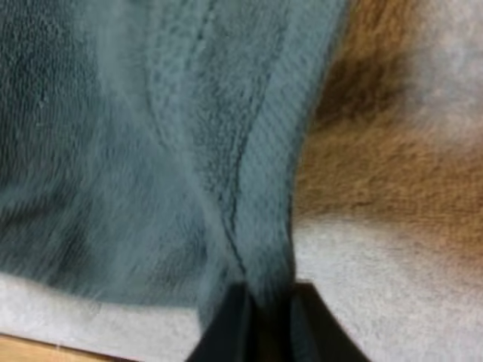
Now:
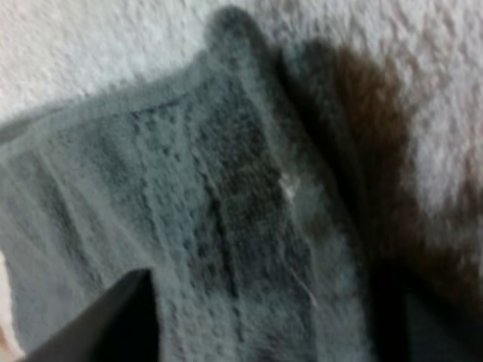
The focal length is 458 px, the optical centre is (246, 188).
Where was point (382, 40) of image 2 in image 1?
out of view
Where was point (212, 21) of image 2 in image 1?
out of view
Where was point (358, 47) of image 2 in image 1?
out of view
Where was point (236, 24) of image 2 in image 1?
out of view
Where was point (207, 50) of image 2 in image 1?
out of view
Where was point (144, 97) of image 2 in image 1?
out of view
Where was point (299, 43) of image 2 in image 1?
out of view
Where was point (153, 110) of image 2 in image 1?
out of view
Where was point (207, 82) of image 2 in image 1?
out of view
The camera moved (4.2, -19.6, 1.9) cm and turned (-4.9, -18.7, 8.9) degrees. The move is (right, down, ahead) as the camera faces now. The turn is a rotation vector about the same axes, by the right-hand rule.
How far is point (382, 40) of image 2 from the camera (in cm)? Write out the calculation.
Match in image 1: out of view, so can't triangulate
Estimated depth ≈ 9.4 cm
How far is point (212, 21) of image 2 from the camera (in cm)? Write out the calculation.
Match in image 1: out of view, so can't triangulate
Estimated depth ≈ 11.6 cm
